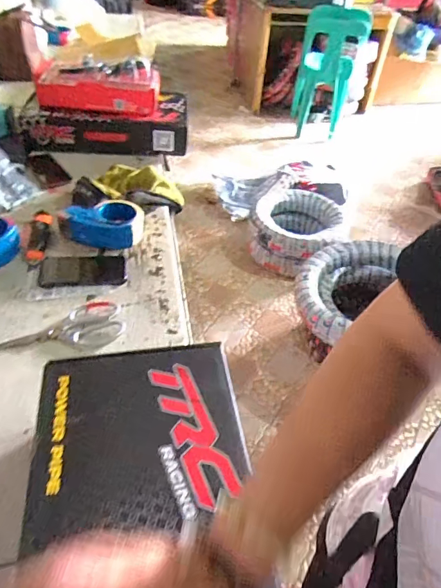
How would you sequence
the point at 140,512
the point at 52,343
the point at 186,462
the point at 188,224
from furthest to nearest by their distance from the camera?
the point at 188,224, the point at 52,343, the point at 186,462, the point at 140,512

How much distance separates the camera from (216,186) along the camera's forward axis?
251.1cm

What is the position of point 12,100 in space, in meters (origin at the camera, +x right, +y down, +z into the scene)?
(-0.752, -0.701, 1.526)

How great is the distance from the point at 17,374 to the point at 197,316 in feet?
3.911

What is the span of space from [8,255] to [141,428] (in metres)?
0.534

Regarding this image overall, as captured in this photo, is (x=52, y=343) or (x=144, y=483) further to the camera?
(x=52, y=343)

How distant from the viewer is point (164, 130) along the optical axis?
3.835ft

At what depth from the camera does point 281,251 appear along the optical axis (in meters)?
2.008

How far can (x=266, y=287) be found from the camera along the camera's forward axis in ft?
6.655

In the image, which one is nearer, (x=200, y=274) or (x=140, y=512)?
(x=140, y=512)

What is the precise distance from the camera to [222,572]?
294 mm

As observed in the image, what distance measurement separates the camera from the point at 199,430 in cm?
46.1

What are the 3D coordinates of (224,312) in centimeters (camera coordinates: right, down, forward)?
(1.6, 8.2, 188.2)

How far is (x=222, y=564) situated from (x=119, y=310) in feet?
1.720

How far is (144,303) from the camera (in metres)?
0.784

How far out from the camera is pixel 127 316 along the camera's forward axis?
74.5 cm

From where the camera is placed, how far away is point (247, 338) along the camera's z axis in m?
1.786

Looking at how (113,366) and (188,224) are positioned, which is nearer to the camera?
(113,366)

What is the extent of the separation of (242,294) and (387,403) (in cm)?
166.5

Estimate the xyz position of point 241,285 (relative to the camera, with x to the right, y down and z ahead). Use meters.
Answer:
(0.100, -0.041, 2.015)

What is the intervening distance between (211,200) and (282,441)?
225.7 centimetres

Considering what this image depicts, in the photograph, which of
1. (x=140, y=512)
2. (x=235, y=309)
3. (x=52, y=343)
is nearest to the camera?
(x=140, y=512)

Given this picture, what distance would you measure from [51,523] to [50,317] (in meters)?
0.425
